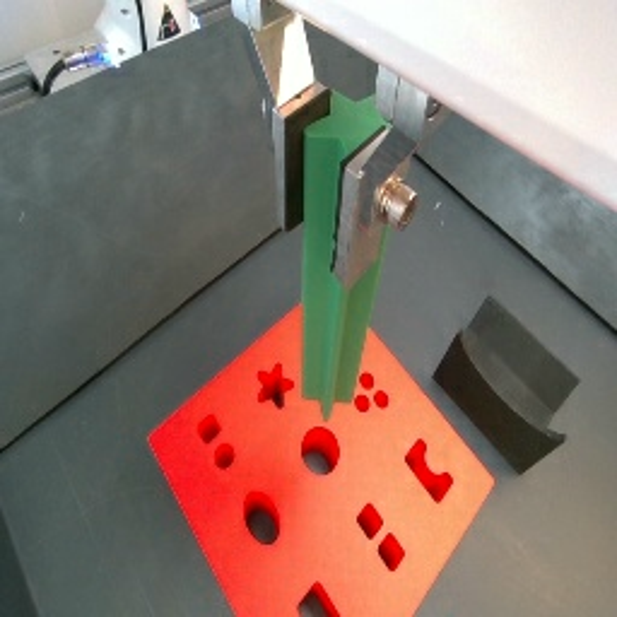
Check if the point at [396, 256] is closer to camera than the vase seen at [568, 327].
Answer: The camera can't see the vase from here.
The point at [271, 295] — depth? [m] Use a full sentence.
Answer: Relative to the camera, the point at [271, 295] sits at a depth of 0.486 meters.
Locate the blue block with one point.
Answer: I can't answer that: there isn't a blue block in the photo.
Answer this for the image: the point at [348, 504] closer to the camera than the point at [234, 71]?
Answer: yes
